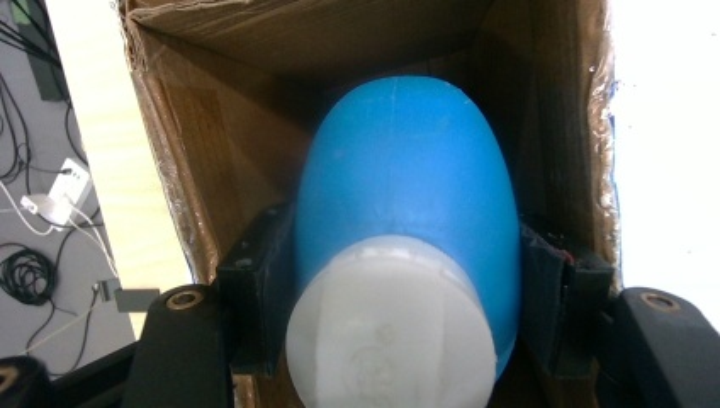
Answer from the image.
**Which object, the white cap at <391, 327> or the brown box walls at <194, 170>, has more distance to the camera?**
the brown box walls

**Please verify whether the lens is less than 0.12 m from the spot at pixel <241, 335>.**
yes

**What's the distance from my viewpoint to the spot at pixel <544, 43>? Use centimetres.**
approximately 8.9 cm

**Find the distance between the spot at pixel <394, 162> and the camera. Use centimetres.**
approximately 8.1 cm

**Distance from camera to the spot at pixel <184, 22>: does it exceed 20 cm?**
no

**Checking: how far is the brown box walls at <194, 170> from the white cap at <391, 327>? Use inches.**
approximately 2.6 in

